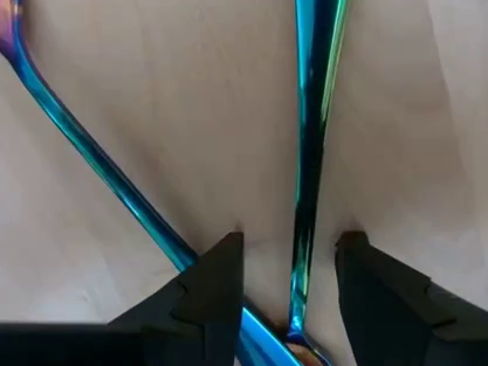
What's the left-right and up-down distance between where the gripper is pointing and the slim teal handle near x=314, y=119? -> right: 3mm / up: 38mm
